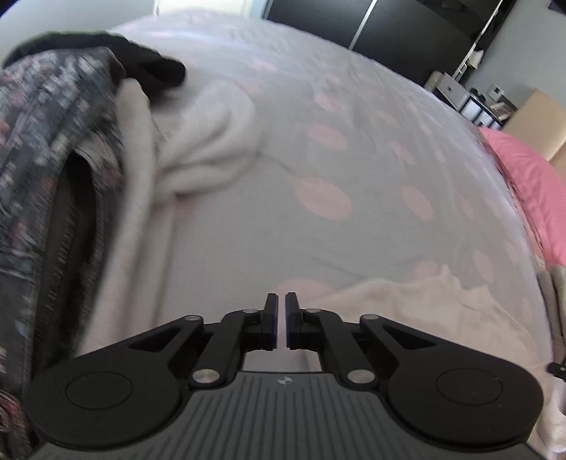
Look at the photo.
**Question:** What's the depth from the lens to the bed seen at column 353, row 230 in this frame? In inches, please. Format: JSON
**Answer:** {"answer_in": 11}

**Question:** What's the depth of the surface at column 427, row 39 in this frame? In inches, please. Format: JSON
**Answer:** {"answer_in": 57}

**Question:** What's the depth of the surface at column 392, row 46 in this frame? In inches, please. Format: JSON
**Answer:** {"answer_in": 62}

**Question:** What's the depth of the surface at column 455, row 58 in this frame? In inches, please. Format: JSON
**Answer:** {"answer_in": 59}

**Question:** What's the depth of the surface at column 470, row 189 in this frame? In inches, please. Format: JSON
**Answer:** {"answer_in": 21}

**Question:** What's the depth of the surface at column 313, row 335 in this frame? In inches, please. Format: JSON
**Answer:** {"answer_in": 4}

